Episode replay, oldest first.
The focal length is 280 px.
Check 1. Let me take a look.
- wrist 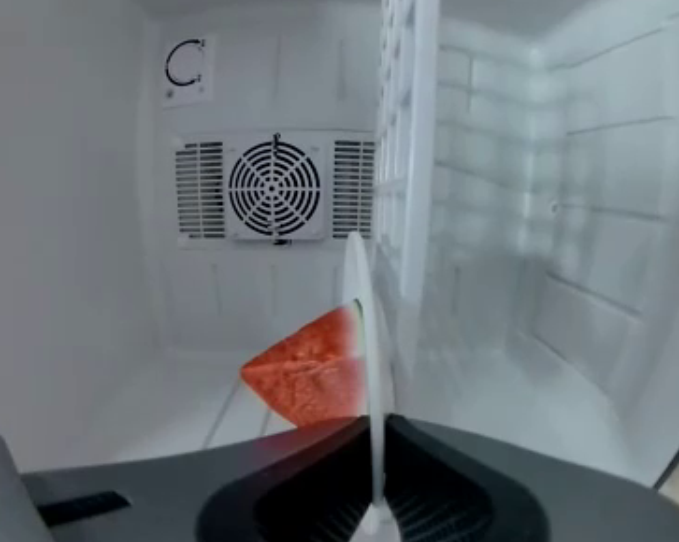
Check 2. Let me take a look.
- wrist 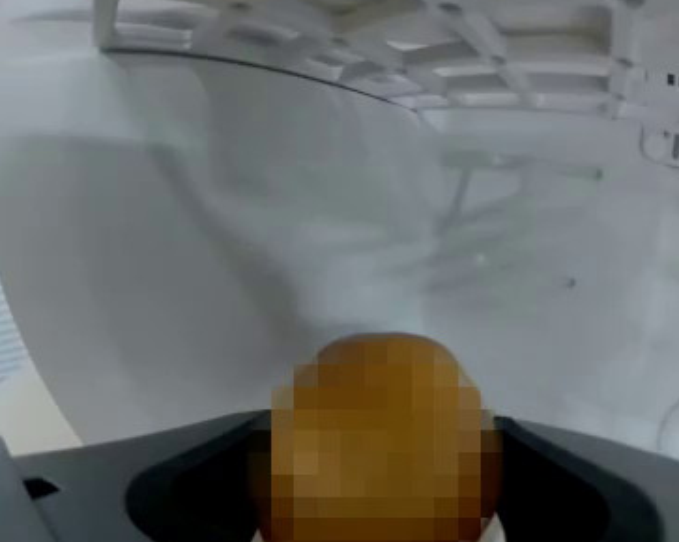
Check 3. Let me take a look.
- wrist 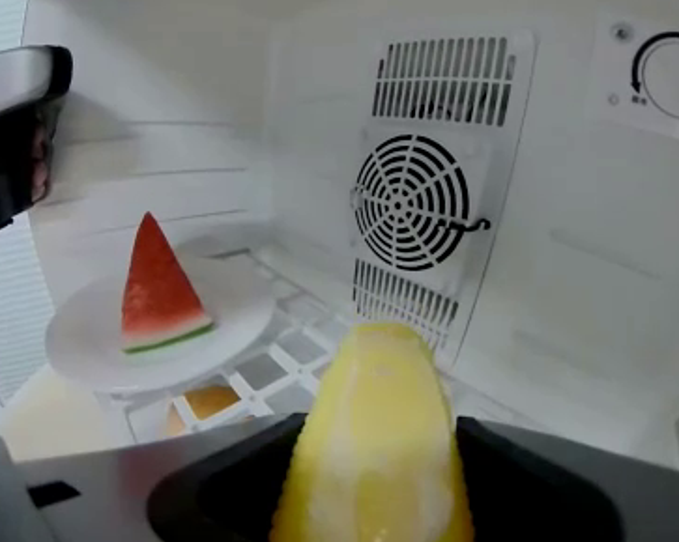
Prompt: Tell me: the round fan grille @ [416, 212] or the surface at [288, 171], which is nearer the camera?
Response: The closer one is the round fan grille @ [416, 212].

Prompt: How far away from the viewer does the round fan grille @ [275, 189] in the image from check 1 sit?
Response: About 244 millimeters from the camera.

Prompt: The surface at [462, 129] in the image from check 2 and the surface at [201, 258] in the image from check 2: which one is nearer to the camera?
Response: The surface at [201, 258] in the image from check 2, I think.

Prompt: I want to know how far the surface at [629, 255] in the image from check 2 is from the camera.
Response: Maybe 99 millimeters.

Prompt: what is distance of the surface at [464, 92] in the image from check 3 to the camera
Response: About 128 millimeters.

